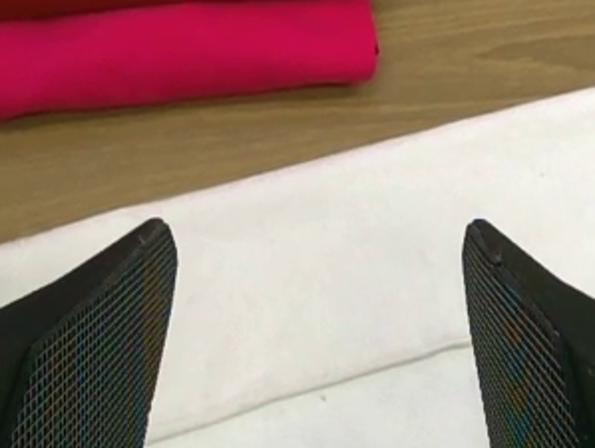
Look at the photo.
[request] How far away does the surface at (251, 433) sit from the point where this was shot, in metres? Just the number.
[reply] 0.341
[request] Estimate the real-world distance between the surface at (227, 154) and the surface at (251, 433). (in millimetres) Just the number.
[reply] 132
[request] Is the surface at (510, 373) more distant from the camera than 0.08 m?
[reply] Yes
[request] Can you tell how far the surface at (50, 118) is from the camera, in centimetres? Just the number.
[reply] 40.0
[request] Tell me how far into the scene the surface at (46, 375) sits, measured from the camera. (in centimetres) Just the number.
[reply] 9.2
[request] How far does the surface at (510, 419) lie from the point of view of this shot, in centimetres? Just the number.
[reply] 11.0
